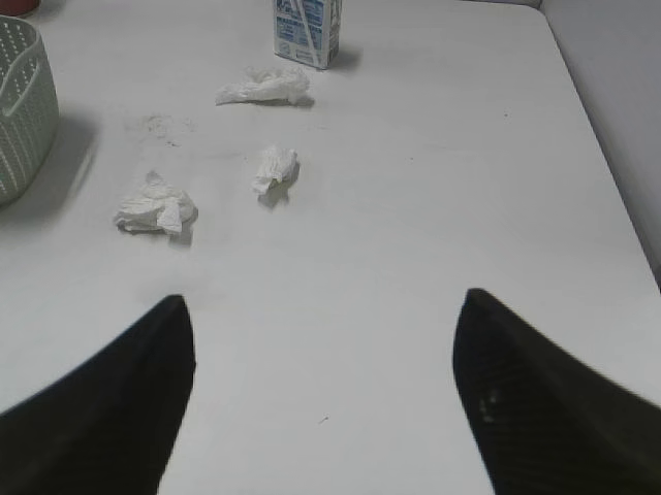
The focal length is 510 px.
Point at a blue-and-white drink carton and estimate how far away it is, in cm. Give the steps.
Position in the image: (307, 29)
Opposite edges: (274, 35), (339, 35)
Size in the image = 339 - 274 = 65 px
Physical size ≈ 7.0 cm
Depth = focal length · physical size / size in the image = 510 · 7.0 / 65 = 54.9 cm
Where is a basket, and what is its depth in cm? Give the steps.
Position in the image: (25, 124)
Opposite edges: (29, 24), (29, 184)
Size in the image = 184 - 24 = 160 px
Physical size ≈ 13.5 cm
Depth = focal length · physical size / size in the image = 510 · 13.5 / 160 = 43.0 cm
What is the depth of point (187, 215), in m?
0.425
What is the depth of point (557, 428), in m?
0.075
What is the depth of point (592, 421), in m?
0.070
